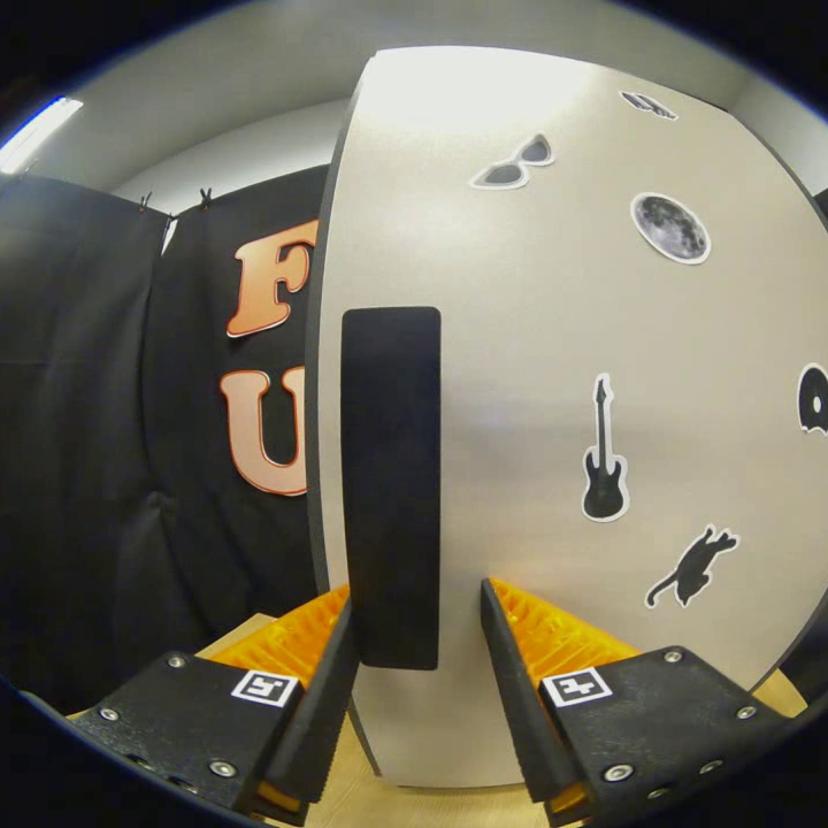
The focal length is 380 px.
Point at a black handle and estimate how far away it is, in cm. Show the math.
Pixel: (391, 483)
Endpoints: (343, 488), (439, 488)
Size in pixels = 439 − 343 = 96 px
True size ≈ 3.2 cm
Depth = focal length × true size / size in pixels = 380 × 3.2 / 96 = 12.7 cm
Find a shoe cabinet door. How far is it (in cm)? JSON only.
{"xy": [600, 346], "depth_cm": 13.8}
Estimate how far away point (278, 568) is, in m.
0.793
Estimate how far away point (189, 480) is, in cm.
86.5
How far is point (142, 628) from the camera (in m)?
0.638
